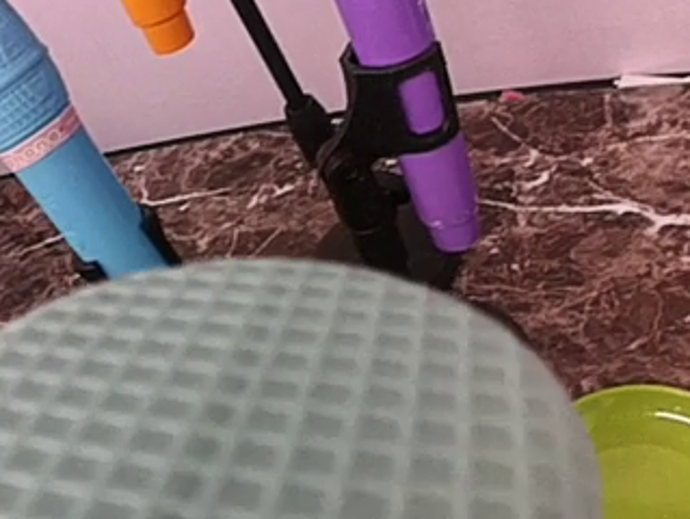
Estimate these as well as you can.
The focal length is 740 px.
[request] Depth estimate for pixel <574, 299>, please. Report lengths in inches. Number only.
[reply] 17.5
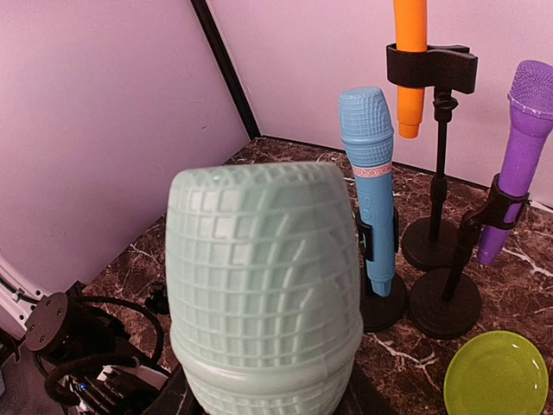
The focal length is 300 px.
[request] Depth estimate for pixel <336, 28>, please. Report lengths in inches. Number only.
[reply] 20.4
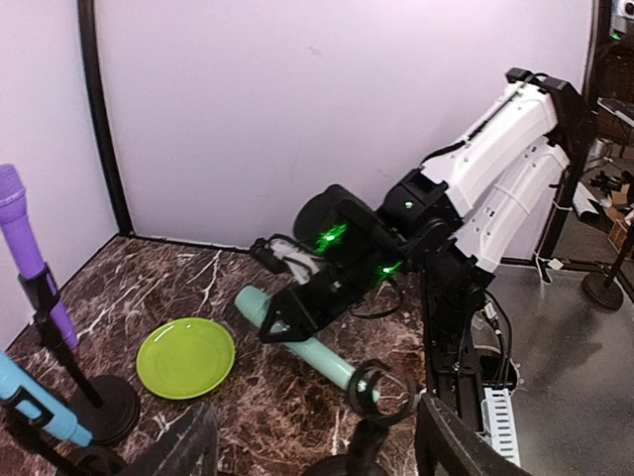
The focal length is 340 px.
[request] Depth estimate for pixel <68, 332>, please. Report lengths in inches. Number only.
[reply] 13.0
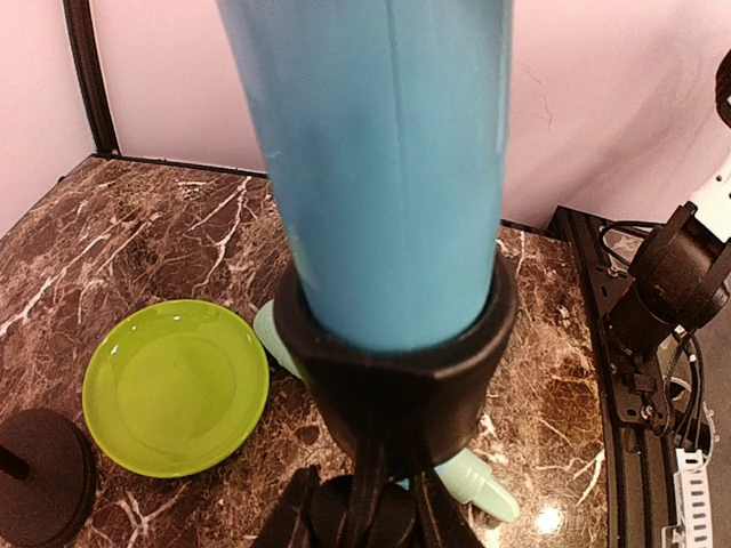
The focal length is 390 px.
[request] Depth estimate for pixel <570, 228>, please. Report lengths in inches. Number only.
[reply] 18.0
